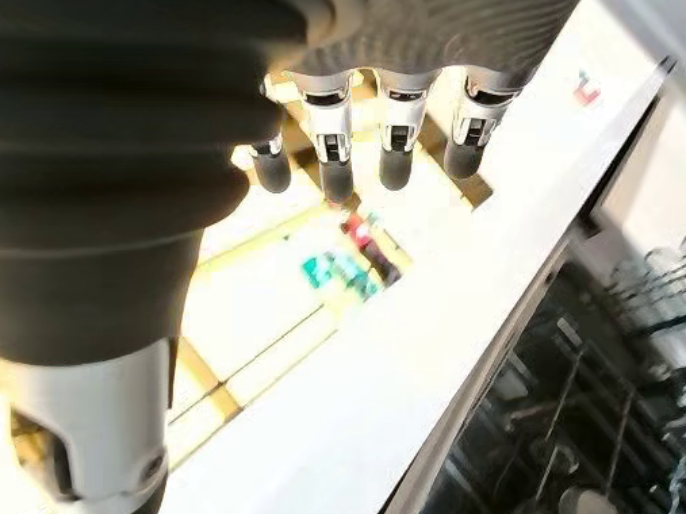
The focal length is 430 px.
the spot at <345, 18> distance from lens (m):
0.067
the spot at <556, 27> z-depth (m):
0.082
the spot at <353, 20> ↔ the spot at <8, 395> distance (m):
0.075
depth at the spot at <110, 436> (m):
0.063
